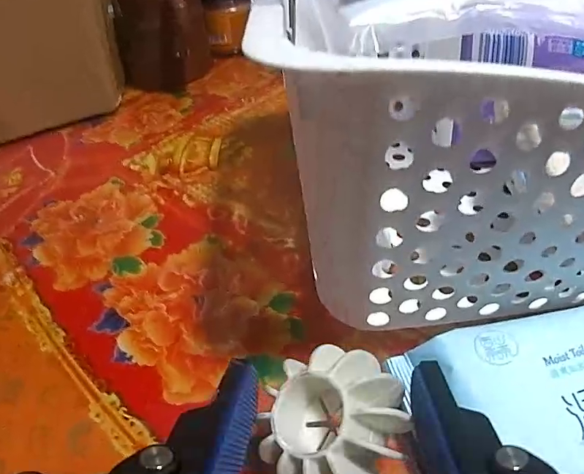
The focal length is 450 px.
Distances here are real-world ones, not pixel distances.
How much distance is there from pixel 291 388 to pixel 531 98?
99 millimetres

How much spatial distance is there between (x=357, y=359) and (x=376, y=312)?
48 millimetres

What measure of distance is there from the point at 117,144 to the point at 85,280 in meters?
0.147

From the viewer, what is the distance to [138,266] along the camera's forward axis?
23.2 cm

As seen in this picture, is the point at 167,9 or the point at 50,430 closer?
the point at 50,430

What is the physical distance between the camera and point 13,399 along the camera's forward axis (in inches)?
6.82

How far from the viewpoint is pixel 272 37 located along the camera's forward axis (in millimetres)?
111

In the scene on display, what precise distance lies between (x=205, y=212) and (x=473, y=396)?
18.3 cm

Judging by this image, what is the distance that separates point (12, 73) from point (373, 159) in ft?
1.179

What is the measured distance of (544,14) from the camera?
0.193 metres

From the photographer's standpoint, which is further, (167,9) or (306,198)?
(167,9)

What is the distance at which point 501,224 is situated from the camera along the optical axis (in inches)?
5.05

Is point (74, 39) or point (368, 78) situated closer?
point (368, 78)

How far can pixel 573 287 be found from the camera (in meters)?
0.155

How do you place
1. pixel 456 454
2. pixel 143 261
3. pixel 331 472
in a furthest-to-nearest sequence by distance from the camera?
pixel 143 261
pixel 331 472
pixel 456 454

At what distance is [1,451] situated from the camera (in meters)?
0.153

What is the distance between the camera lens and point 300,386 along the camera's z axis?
0.120 m

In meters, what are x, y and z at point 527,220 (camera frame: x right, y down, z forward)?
(0.073, -0.006, 0.126)

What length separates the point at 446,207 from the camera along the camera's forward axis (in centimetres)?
12.4

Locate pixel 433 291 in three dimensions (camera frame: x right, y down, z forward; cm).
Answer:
(5.1, 1.9, 15.5)

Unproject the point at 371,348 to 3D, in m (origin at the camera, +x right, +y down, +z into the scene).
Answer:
(0.033, 0.047, 0.184)

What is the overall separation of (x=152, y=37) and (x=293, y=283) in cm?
28.9

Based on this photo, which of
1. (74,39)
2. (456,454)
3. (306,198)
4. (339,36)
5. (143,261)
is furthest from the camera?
(74,39)
